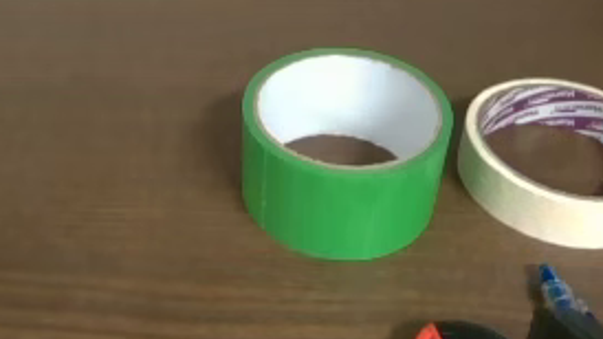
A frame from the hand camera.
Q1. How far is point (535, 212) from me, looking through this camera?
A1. 0.325 m

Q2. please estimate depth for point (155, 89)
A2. 0.398 m

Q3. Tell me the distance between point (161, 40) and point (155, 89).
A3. 0.051 m

